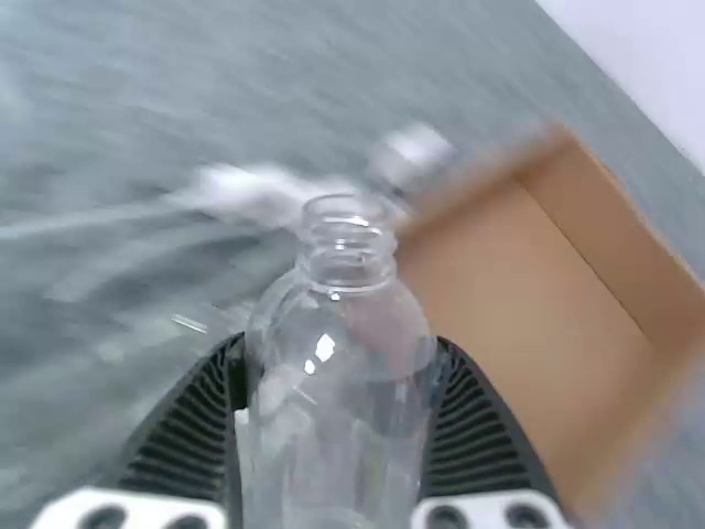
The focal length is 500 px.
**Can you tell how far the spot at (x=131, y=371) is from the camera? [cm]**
about 21.9 centimetres

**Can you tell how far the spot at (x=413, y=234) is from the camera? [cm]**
about 29.3 centimetres

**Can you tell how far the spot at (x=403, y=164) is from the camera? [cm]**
about 31.3 centimetres

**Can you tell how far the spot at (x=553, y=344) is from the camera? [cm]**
about 29.3 centimetres

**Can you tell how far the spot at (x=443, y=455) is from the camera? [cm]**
about 9.2 centimetres

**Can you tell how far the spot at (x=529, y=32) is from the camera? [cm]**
about 42.1 centimetres

